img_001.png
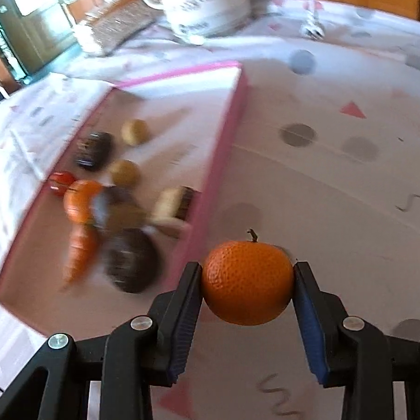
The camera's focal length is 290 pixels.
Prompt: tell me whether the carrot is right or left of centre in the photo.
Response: left

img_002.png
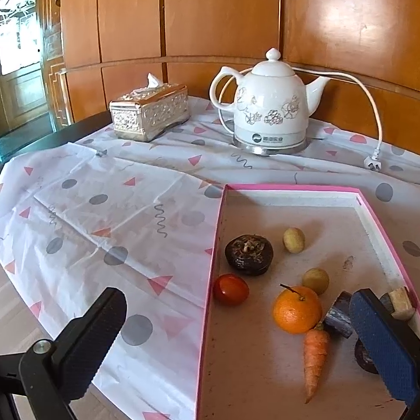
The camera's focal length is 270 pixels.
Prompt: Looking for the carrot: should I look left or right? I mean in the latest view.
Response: right

